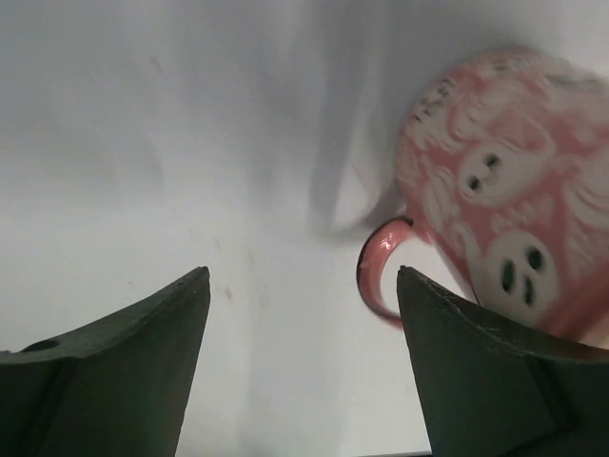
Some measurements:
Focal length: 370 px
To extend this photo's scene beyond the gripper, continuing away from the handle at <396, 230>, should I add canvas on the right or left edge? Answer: Left
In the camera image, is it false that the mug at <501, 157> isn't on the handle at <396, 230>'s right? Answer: Yes
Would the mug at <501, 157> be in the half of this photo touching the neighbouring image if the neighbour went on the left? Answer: No
